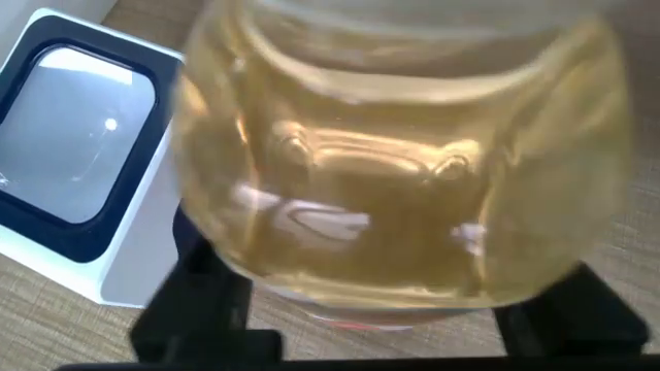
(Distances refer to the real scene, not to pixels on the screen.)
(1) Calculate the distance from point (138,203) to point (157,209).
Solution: That's roughly 0.8 cm.
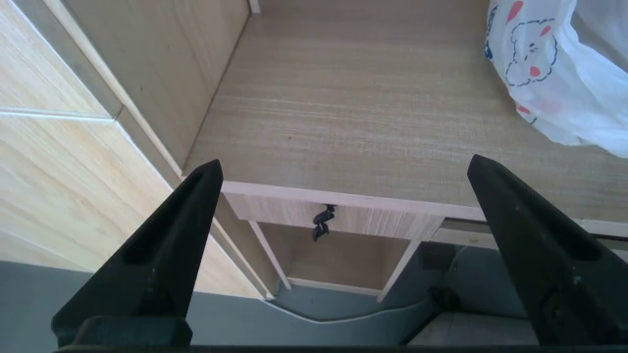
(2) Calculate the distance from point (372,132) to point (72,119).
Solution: That's roughly 28.6 cm.
